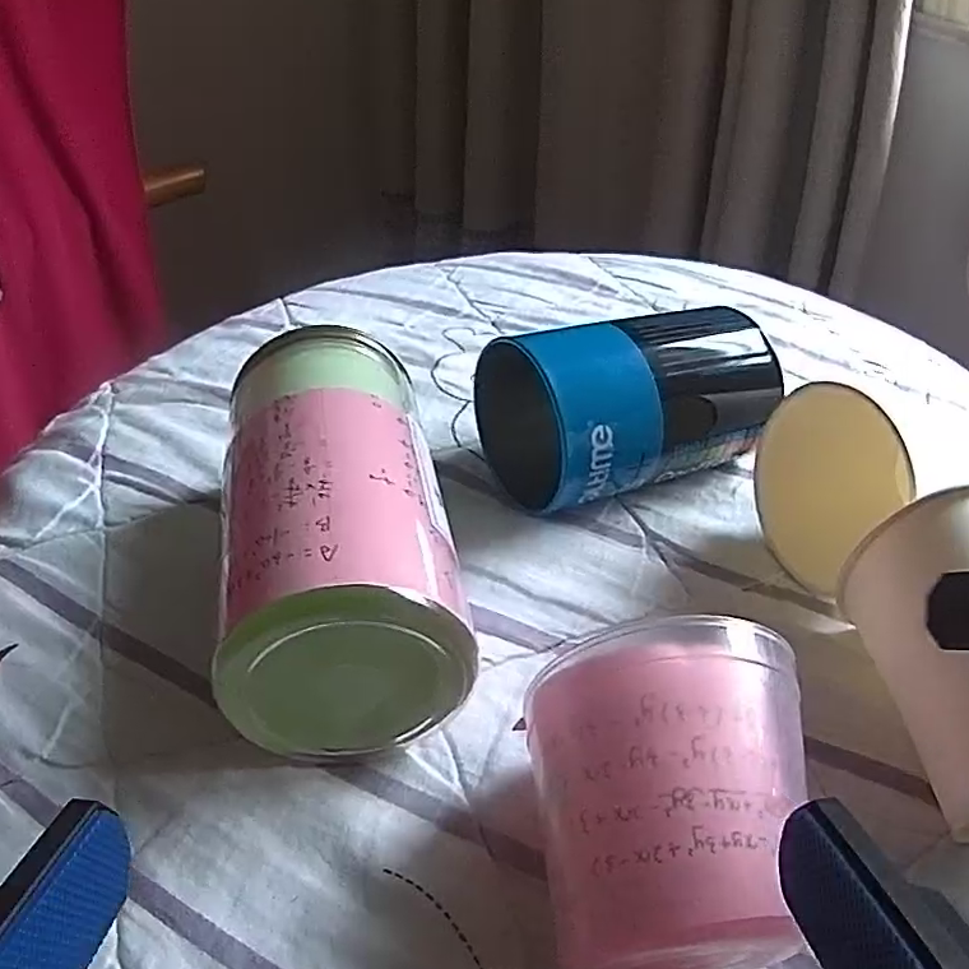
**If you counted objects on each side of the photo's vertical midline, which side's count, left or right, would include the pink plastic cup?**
Right

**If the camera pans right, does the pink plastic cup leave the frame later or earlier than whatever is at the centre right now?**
Later

